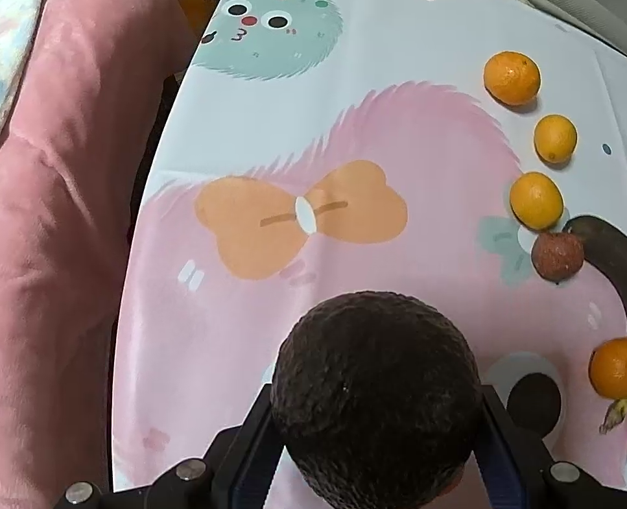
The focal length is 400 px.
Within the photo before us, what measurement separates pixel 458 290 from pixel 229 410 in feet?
0.448

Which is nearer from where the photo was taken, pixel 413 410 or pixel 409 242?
pixel 413 410

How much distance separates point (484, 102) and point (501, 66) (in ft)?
0.101

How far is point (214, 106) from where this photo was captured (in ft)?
0.743

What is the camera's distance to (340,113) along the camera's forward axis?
0.764 ft

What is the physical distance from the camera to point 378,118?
23.5 centimetres

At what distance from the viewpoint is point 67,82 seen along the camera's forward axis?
364 mm

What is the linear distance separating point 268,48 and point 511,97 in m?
0.168

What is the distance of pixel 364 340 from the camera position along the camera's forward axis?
0.275ft

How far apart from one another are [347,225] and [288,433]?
0.458 ft

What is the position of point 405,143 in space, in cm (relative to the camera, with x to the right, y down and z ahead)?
(5.4, -6.8, 23.1)

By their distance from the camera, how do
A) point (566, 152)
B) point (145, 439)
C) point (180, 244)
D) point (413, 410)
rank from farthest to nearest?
point (566, 152)
point (180, 244)
point (145, 439)
point (413, 410)

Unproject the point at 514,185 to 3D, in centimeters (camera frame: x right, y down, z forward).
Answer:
(11.8, -4.4, 21.4)

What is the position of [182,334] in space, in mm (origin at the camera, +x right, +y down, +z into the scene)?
(-66, 38, 189)

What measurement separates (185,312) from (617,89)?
1.378 feet

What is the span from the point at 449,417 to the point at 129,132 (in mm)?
519

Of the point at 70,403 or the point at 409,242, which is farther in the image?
the point at 70,403

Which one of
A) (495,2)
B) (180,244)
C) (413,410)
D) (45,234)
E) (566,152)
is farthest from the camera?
(45,234)

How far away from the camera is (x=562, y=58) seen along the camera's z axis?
0.283 metres

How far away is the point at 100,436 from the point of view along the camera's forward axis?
407 millimetres

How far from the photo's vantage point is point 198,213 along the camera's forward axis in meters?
0.207

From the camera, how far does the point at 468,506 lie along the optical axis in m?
0.174

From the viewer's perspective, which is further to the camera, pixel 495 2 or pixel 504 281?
pixel 495 2
